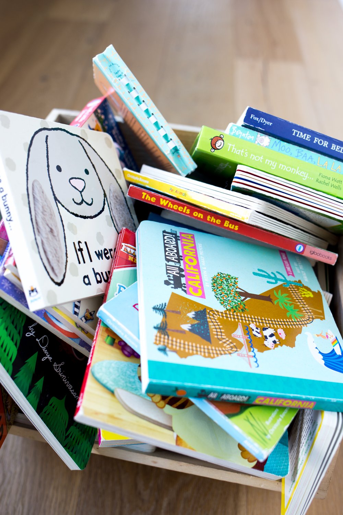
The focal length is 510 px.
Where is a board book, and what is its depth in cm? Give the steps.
Location: (161, 415)
Edges: (87, 376), (281, 475)
Span in pixels = sqrt((281 - 87)**2 + (475 - 376)**2) = 218 px
Physical span ~ 16.4 cm
Depth = focal length * physical span / span in pixels = 510 * 16.4 / 218 = 38.4 cm
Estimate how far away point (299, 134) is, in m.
0.46
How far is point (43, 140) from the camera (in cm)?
42.3
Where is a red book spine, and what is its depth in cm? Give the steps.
Location: (231, 224)
Edges: (129, 189), (335, 260)
Span in pixels = sqrt((335 - 129)**2 + (260 - 189)**2) = 218 px
Physical span ~ 20.2 cm
Depth = focal length * physical span / span in pixels = 510 * 20.2 / 218 = 47.3 cm
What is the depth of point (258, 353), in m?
0.40
